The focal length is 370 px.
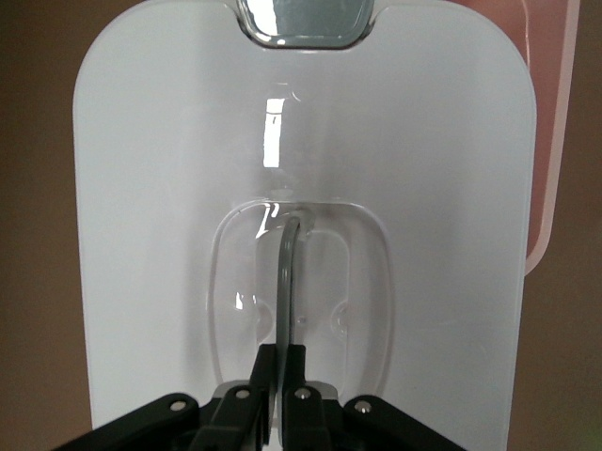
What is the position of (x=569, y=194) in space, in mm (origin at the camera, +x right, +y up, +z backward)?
(248, 33, -337)

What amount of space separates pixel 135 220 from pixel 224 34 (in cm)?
9.9

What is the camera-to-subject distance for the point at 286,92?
6.84 inches

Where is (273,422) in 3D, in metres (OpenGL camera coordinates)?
(-0.013, -0.081, -0.152)

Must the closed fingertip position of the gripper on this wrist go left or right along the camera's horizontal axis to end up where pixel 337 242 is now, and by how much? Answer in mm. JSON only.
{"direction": "right", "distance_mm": 27}

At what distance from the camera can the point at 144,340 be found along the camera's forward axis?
187mm

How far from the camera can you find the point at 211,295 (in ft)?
0.617

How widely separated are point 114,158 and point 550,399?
0.425m

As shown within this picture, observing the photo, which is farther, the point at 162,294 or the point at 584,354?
the point at 584,354

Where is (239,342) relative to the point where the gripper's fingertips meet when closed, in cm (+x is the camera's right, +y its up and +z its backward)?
(-2.4, 0.3, -2.8)

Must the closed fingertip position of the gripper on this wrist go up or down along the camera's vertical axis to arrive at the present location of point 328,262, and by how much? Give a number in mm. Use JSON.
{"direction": "up", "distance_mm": 45}

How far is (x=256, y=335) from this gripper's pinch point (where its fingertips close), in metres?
0.032

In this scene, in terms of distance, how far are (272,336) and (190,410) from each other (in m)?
0.086

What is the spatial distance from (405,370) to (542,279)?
0.228 metres

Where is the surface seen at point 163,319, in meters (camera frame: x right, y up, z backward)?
(-0.072, -0.046, -0.187)

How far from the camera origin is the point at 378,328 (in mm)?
192

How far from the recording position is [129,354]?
18.8 cm

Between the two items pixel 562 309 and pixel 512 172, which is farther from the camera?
pixel 562 309

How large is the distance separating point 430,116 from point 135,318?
17.9 centimetres

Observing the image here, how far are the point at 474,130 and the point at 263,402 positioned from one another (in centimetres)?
15.5

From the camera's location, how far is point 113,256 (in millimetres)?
181

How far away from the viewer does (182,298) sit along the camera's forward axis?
7.35 inches

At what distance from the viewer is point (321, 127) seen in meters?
0.177

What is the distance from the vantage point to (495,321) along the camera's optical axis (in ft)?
0.633

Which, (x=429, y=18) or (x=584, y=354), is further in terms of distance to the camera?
(x=584, y=354)
